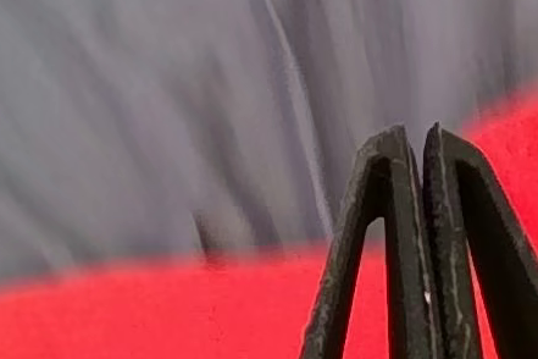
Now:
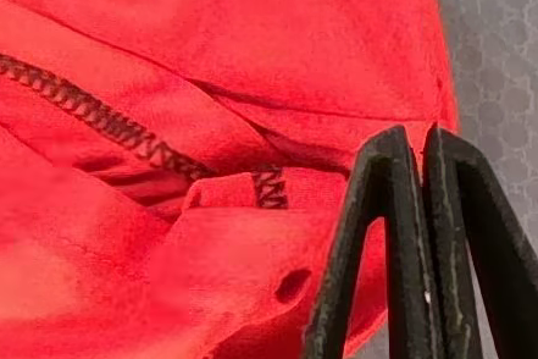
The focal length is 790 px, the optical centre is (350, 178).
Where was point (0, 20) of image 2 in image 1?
[275, 356]
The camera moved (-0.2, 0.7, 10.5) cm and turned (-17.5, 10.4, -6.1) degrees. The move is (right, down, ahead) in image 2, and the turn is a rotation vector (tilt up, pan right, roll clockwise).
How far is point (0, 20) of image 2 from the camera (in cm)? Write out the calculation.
Same point in image 1: (275, 356)
Lens distortion: small
Corrected for the turn = (275, 356) rotated by (17.5, -10.4, 6.1) degrees = (122, 96)
Shift in x = 122 − 0 = 122 px
Pixels from centre = 122 − 350 = -228 px
Depth = (focal length × move right − pixels from centre × move ahead) ÷ shift = (790 × (-0.2) − (-228) × 10.5) ÷ 122 = (-158 − (-2394)) ÷ 122 = 2236 ÷ 122 = 18.3 cm
